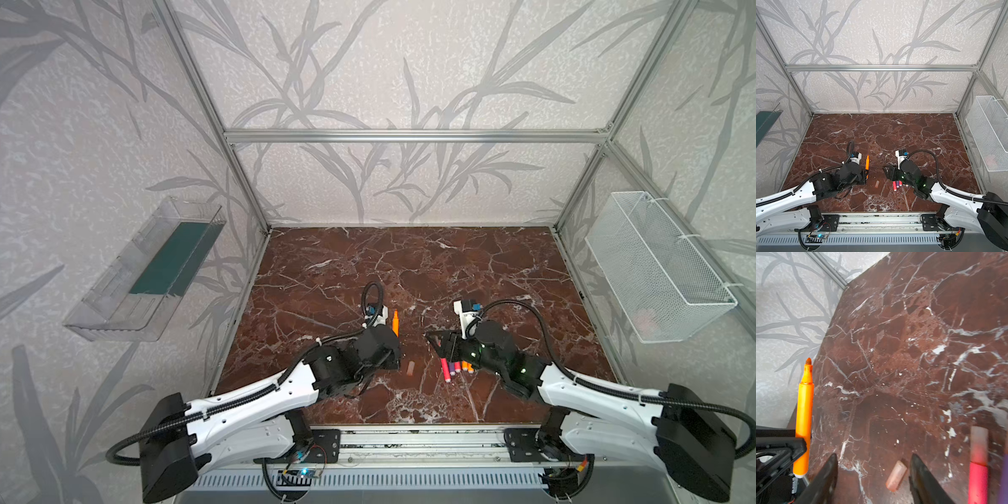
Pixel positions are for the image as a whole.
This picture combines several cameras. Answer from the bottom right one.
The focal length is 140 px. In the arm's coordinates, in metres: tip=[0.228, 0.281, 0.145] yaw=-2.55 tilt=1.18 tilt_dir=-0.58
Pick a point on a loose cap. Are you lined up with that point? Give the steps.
Loose cap: at (896, 475)
Going straight down, the gripper lands at: (944, 465)
Gap right in the image ≈ -0.065 m
Gap up in the image ≈ -0.009 m
Image right, in the arm's axes = (cos(yaw), sin(yaw)) = (cos(-2.55), sin(-2.55)) = (-0.830, -0.558)
Image up, in the arm's axes = (-sin(yaw), cos(yaw)) = (0.558, -0.830)
Move = gap right × image right + gap up × image up = -0.065 × (-0.830, -0.558) + (-0.009) × (0.558, -0.830) = (0.049, 0.044) m
Target = tip + move = (0.228, 0.281) + (0.049, 0.044) = (0.277, 0.325) m
Length of the move = √(0.049² + 0.044²) = 0.066 m
Lined up (within 0.02 m)? 0.066 ≥ 0.02, so no
